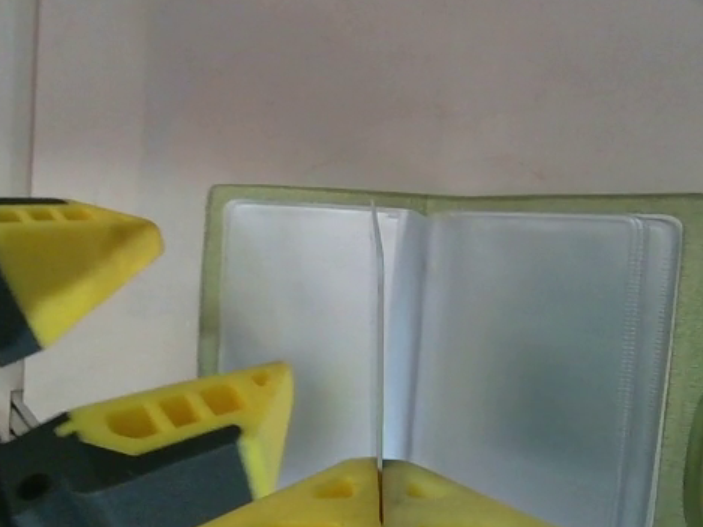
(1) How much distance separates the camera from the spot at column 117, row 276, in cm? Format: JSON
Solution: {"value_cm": 23.9}
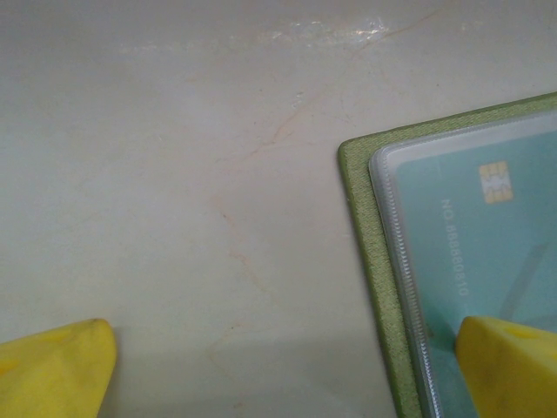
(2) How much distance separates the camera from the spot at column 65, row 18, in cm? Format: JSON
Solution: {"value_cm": 9.9}
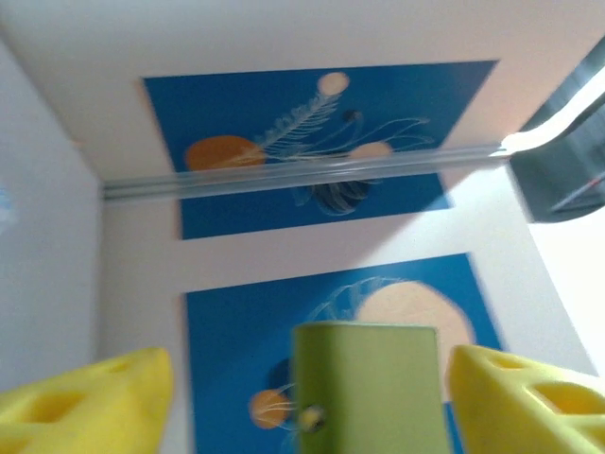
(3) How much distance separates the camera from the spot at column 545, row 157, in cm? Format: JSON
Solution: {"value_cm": 259.3}
